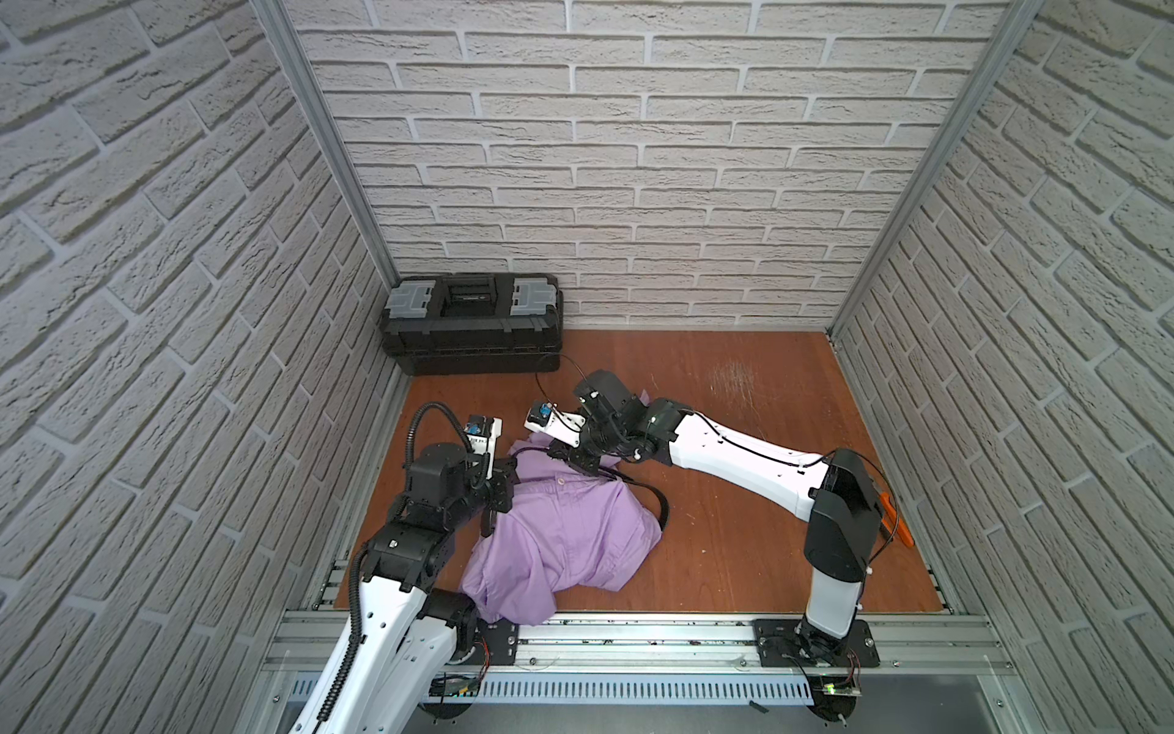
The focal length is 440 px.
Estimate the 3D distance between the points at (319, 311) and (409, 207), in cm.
31.2
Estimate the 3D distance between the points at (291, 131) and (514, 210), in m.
0.42
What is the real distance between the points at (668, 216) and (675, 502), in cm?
63.3
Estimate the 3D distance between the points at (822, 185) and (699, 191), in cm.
26.2
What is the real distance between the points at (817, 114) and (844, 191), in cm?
19.6
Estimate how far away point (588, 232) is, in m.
1.05
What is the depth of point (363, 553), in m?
0.52
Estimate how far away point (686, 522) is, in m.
0.90
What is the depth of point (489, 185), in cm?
95.8
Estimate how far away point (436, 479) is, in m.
0.54
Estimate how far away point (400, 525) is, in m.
0.54
